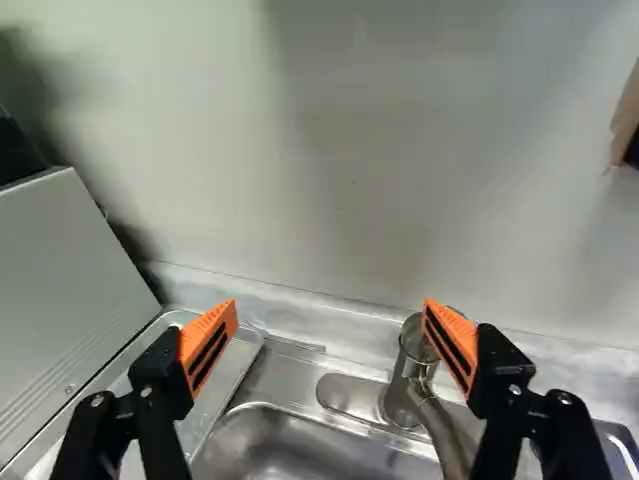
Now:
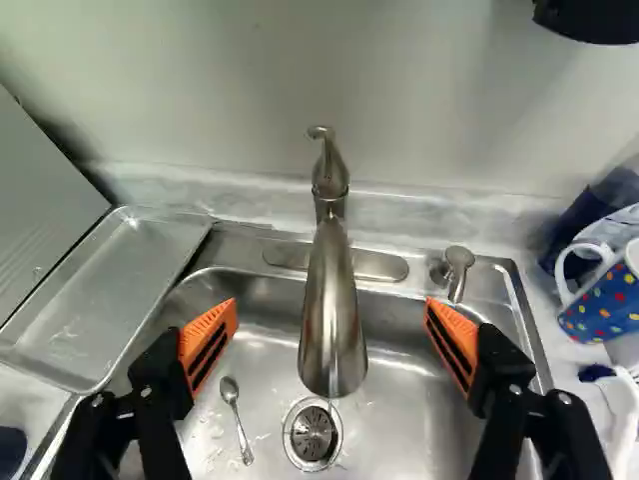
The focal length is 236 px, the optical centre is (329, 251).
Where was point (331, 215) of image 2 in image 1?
[421, 378]
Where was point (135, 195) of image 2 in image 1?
[188, 299]
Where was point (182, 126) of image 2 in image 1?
[253, 247]
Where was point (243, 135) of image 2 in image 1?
[313, 261]
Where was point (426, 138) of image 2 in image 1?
[520, 286]
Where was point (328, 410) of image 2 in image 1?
out of view
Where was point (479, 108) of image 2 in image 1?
[587, 266]
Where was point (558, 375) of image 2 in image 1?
out of view
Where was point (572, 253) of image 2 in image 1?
out of view
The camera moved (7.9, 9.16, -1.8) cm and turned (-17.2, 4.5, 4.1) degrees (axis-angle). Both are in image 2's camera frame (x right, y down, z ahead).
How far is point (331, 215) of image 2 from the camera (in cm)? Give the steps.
Match in image 1: (421, 378)
Lens distortion: small
Corrected for the turn = (421, 378) rotated by (17.2, -4.5, -4.1) degrees = (398, 290)
Parallax in y = 290 − 215 = 75 px
Pixels from centre = 290 − 251 = 39 px
Depth = (focal length × move down − pixels from centre × move ahead) ÷ parallax = (236 × 9.16 − 39 × (-1.8)) ÷ 75 = (2161.76 − (-70.2)) ÷ 75 = 2231.96 ÷ 75 = 29.8 cm
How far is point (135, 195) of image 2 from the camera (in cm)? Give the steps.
Match in image 1: (188, 299)
Lens distortion: small
Corrected for the turn = (188, 299) rotated by (17.2, -4.5, -4.1) degrees = (166, 239)
Parallax in y = 239 − 195 = 44 px
Pixels from centre = 239 − 251 = -12 px
Depth = (focal length × move down − pixels from centre × move ahead) ÷ parallax = (236 × 9.16 − (-12) × (-1.8)) ÷ 44 = (2161.76 − 21.6) ÷ 44 = 2140.16 ÷ 44 = 48.6 cm
